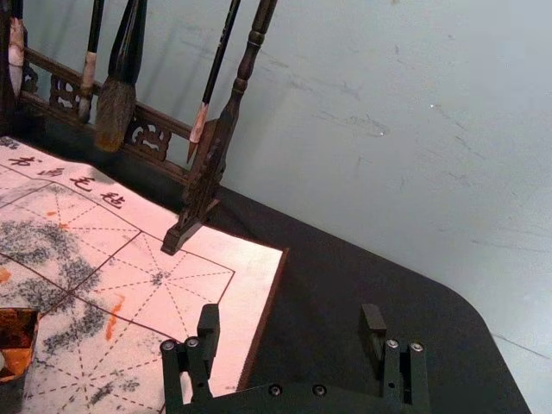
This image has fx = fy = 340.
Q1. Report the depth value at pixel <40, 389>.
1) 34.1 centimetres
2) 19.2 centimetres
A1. 2) 19.2 centimetres

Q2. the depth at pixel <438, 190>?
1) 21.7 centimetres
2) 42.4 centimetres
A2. 2) 42.4 centimetres

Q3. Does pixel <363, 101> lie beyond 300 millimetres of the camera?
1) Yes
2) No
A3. 1) Yes

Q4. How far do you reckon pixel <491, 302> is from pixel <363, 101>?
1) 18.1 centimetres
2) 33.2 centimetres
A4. 2) 33.2 centimetres

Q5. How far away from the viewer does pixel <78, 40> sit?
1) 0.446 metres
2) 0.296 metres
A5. 1) 0.446 metres

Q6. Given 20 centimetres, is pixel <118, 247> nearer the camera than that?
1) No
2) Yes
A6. 1) No

